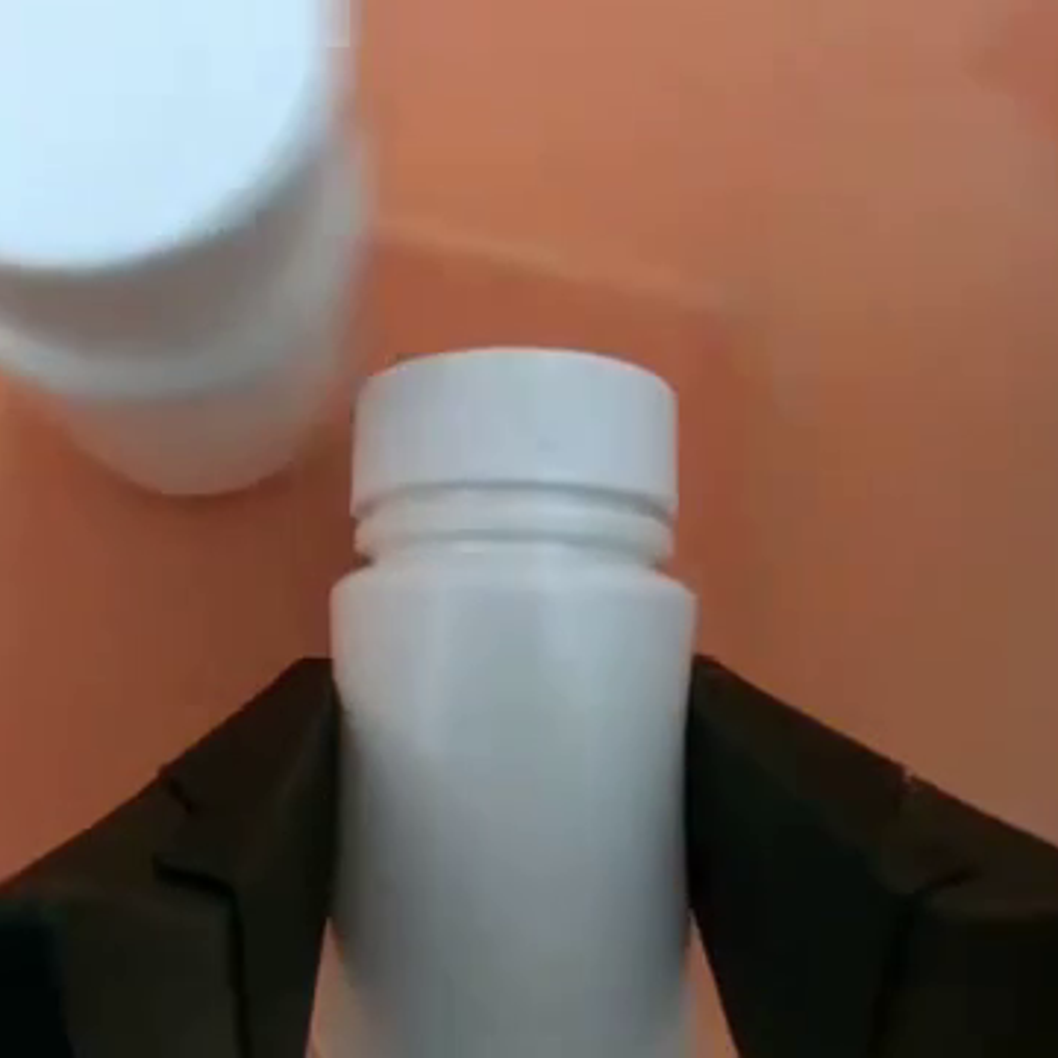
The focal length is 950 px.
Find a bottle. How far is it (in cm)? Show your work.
Position in the image: (509, 615)
Edge pixels: (343, 701), (684, 708)
Size in the image = sqrt((684 - 343)**2 + (708 - 701)**2) = 341 px
Physical size ~ 3.2 cm
Distance from the camera = focal length * physical size / size in the image = 950 * 3.2 / 341 = 8.9 cm
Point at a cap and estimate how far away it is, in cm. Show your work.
Position in the image: (486, 415)
Edge pixels: (357, 432), (674, 432)
Size in the image = 674 - 357 = 317 px
Physical size ~ 3.1 cm
Distance from the camera = focal length * physical size / size in the image = 950 * 3.1 / 317 = 9.3 cm
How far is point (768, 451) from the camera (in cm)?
14.0
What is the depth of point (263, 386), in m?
0.09
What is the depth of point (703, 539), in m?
0.14
